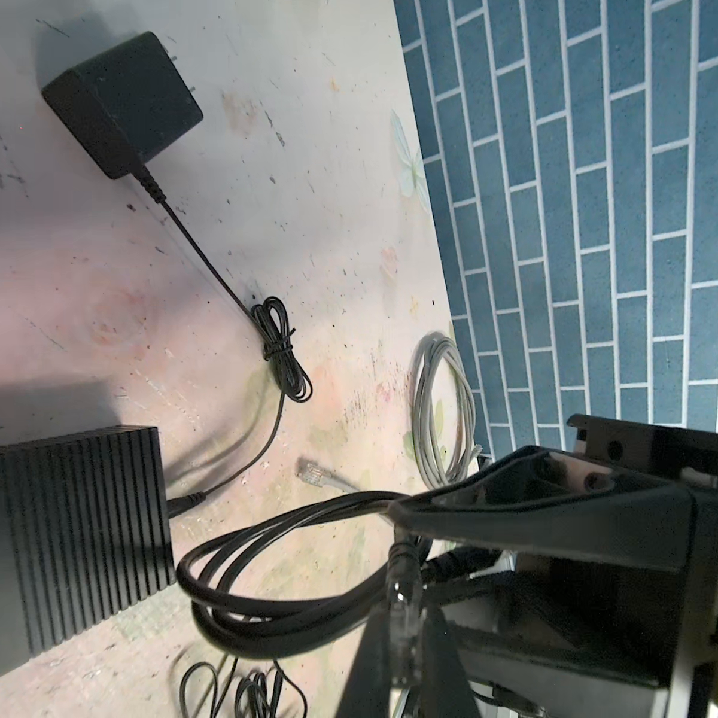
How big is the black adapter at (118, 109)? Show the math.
Actual size: about 5.3 cm
Opposite edges: (78, 141), (174, 66)
Size in the image = sqrt((174 - 78)^2 + (141 - 66)^2) = 122 px
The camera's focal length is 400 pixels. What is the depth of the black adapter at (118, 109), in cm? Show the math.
Depth = focal length * actual size / size in the image = 400 * 5.3 / 122 = 17.4 cm
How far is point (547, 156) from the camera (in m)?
0.513
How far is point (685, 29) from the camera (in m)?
0.420
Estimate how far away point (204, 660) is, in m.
0.217
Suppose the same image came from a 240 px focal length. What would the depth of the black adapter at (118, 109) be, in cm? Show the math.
Depth = focal length * actual size / size in the image = 240 * 5.3 / 122 = 10.4 cm
